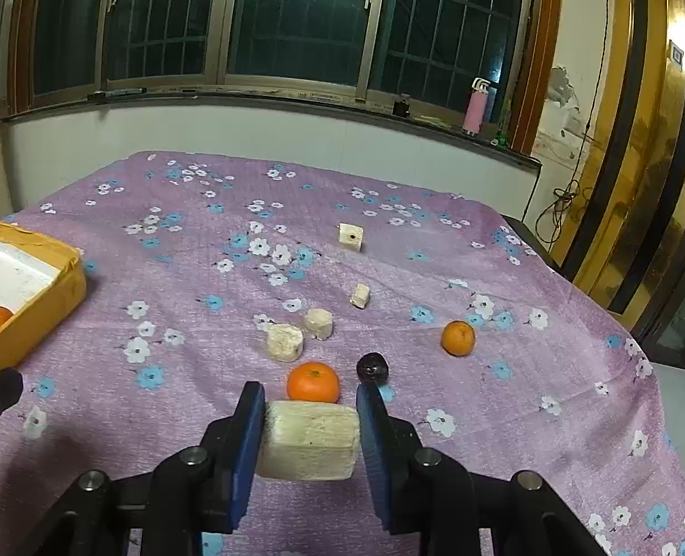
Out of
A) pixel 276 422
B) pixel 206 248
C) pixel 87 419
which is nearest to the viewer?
pixel 276 422

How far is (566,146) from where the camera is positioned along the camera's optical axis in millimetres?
1104

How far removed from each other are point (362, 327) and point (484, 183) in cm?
116.5

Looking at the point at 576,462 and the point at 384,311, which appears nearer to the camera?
the point at 576,462

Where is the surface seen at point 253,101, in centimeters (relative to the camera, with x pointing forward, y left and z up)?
(113.2, 31.2, 66.0)

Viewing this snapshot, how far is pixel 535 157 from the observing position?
1153mm

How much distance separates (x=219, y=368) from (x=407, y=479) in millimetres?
184

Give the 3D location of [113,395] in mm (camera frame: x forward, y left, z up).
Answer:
(180, 148, -75)

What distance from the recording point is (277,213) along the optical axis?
45.6 cm

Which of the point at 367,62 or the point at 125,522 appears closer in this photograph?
the point at 125,522

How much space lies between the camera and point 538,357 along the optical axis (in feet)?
0.948

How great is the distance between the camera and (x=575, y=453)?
0.201 meters

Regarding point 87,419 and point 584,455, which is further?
point 584,455

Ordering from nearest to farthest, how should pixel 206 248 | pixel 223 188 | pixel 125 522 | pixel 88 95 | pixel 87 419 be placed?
pixel 125 522 → pixel 87 419 → pixel 206 248 → pixel 223 188 → pixel 88 95

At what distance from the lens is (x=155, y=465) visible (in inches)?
5.92

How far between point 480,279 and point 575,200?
1168 millimetres

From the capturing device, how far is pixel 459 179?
123.9 centimetres

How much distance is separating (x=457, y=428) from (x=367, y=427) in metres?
0.158

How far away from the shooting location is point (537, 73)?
973 mm

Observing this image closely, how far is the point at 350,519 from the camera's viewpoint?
151mm

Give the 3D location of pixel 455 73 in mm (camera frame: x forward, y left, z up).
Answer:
(1216, -493, 865)

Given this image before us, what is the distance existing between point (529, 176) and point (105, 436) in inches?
57.42

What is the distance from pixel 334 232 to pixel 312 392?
26.8 centimetres
